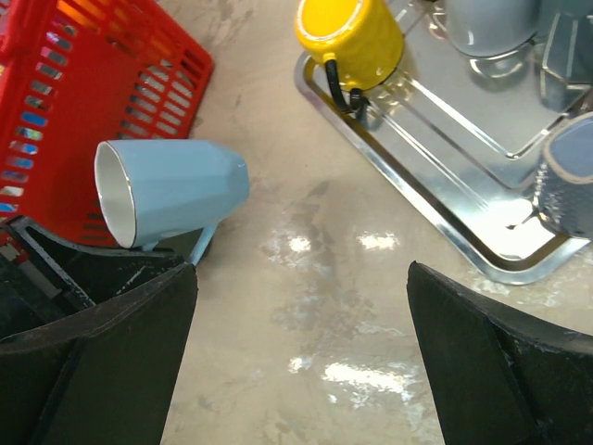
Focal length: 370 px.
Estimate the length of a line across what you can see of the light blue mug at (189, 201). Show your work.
Physical size ≈ 12.1 cm
Endpoints: (100, 201), (245, 201)
Size in pixels = 245 − 100 = 145 px
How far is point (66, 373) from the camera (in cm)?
6.9
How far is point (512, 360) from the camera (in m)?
0.074
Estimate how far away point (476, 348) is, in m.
0.089
